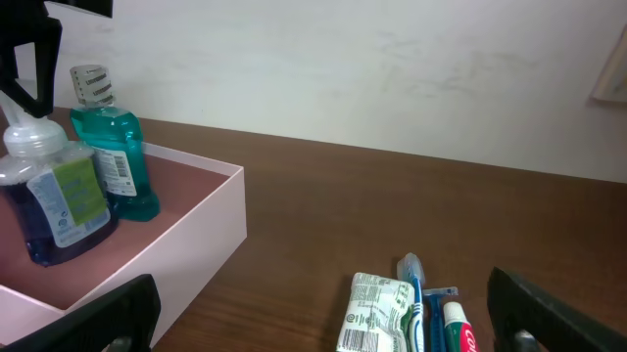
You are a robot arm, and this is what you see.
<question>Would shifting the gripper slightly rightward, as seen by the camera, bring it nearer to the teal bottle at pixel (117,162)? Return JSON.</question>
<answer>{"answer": "no"}</answer>
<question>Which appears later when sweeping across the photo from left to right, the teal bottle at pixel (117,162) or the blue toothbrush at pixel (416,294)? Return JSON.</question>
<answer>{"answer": "the blue toothbrush"}</answer>
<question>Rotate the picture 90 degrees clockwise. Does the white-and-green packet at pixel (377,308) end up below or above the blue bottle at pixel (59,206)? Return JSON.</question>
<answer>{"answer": "below"}</answer>
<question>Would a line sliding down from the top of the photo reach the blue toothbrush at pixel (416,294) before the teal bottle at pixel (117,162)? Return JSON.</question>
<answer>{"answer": "no"}</answer>
